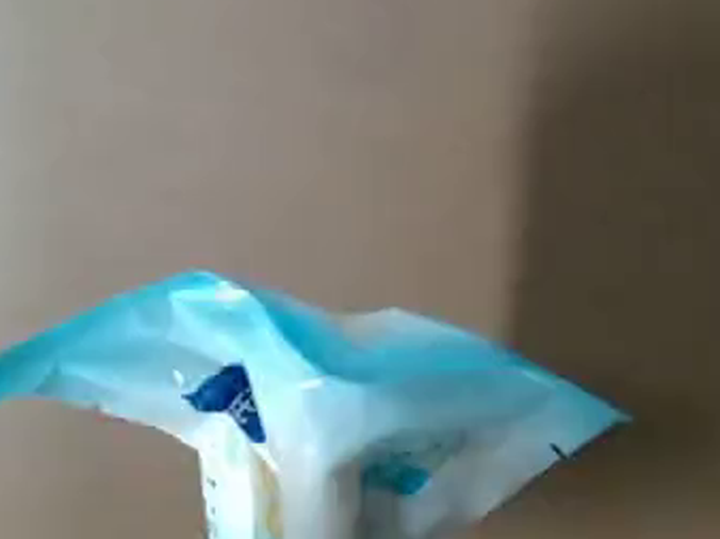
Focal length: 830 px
Relative to the camera, point (473, 64) sits at a depth of 0.18 m.
Between point (248, 461) and point (657, 105), the one lying at greater depth is point (657, 105).
Measured from the camera, point (431, 288) is 0.21 m away.
The distance between the lens and point (301, 26) is 0.18 m.
From the lens, point (312, 113) is about 0.19 m away.
The distance from the camera to point (508, 280) is 0.21 m.
